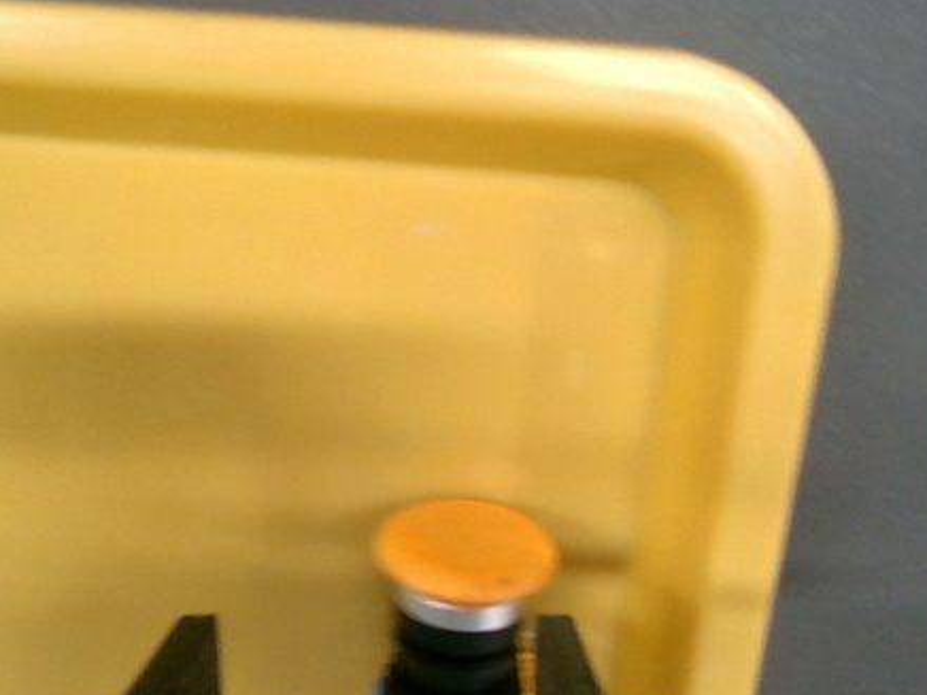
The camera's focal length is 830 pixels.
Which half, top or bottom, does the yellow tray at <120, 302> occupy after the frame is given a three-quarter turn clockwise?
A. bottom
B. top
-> A
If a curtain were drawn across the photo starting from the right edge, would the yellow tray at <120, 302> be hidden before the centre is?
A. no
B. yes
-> A
